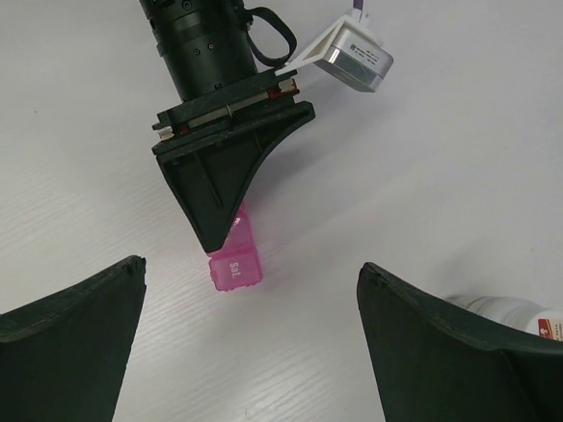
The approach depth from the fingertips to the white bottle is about 0.02 metres.
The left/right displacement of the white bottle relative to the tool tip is 0.16 metres to the right.
